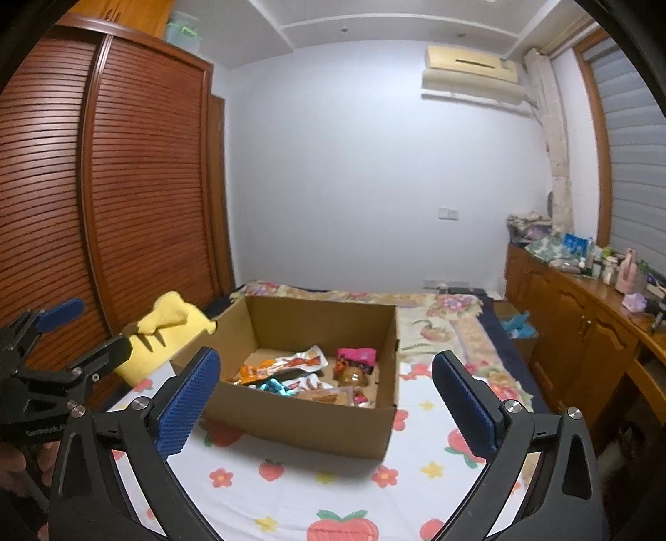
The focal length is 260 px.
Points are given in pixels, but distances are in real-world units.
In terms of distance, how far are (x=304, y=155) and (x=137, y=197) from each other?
147.3 cm

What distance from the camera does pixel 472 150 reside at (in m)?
1.616

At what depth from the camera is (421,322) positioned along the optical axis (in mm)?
1159

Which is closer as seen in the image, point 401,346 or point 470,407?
point 470,407

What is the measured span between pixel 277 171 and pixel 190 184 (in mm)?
1091

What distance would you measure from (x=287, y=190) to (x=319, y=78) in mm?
1046

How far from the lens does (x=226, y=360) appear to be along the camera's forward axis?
427 millimetres

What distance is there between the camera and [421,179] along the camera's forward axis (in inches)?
71.22

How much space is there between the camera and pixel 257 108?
187.3cm

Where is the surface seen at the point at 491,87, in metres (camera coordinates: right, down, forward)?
(1.263, -1.441, 1.249)

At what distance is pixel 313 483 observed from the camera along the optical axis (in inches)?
9.59

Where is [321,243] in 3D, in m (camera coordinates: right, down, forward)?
(-0.042, -0.276, 2.174)

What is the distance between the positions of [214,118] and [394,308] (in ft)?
7.369

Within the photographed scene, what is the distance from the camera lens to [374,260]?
211.9 cm

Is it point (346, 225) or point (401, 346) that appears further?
point (346, 225)

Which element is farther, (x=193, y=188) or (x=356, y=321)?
(x=193, y=188)

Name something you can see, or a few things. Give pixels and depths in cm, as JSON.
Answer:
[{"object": "shiny teal wrapper", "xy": [274, 384], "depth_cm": 37.7}, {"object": "plush yellow toy", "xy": [167, 332], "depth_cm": 68.5}, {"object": "floral quilt", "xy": [449, 329], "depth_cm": 107.0}]

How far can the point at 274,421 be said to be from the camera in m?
0.279
